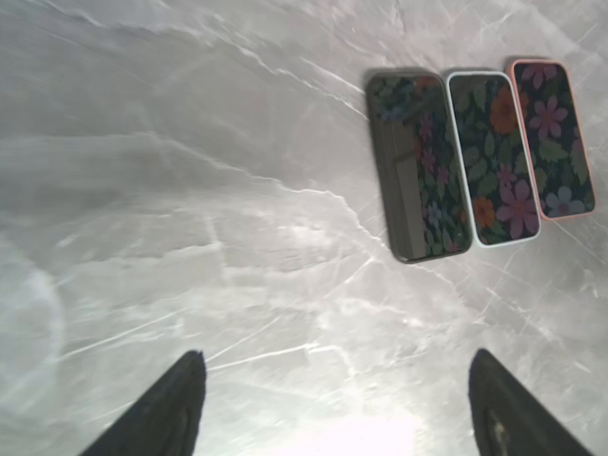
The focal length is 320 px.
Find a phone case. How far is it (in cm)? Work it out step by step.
Location: (540, 76)
Edge pixels: (534, 59), (571, 217)
Apparent size = √((571 - 534)² + (217 - 59)²) = 162 px
True size ≈ 15.3 cm
Distance = focal length · true size / apparent size = 320 · 15.3 / 162 = 30.2 cm
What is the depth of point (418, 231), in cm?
26.3
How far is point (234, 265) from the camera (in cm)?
22.7
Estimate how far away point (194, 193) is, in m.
0.23
